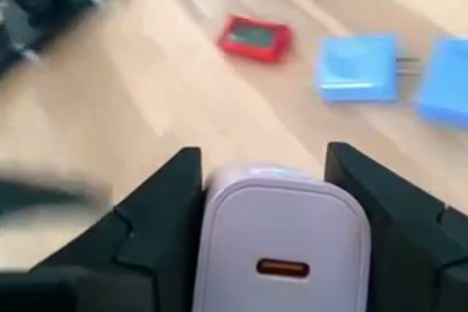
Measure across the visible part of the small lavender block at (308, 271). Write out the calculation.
Actual size ≈ 2.7 cm
Edge pixels: (198, 262), (369, 276)
Size in pixels = √((369 − 198)² + (276 − 262)²) = 172 px
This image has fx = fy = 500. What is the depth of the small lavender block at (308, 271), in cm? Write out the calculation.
Distance from the camera = focal length × actual size / size in pixels = 500 × 2.7 / 172 = 7.8 cm
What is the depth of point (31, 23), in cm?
61.4
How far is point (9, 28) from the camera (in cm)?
62.7
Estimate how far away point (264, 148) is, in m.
0.406
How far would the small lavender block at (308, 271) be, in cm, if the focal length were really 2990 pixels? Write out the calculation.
Distance from the camera = focal length × actual size / size in pixels = 2990 × 2.7 / 172 = 46.9 cm
